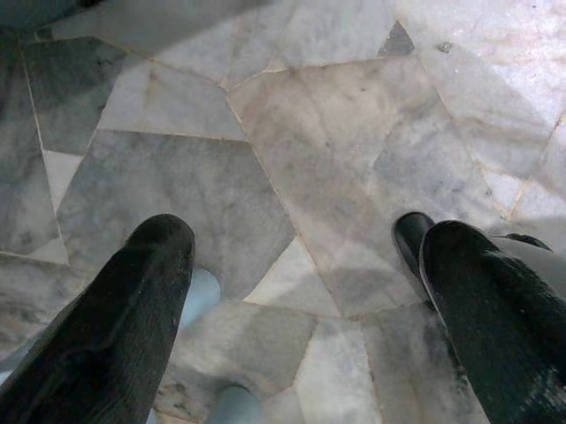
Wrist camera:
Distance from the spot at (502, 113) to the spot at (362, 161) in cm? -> 22.7 centimetres
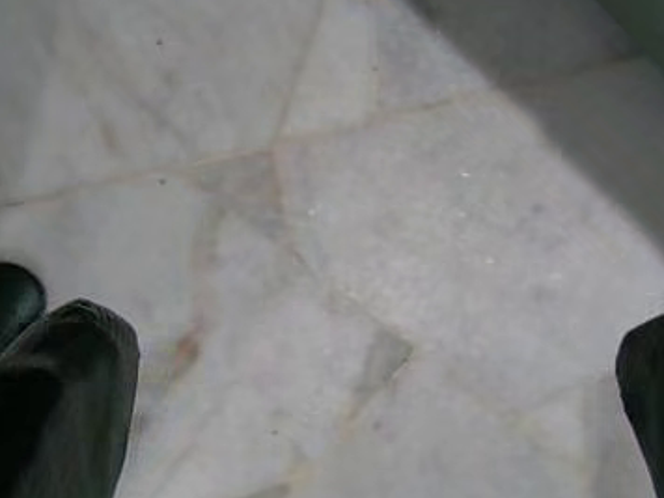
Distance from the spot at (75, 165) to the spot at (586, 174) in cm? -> 46.2 centimetres
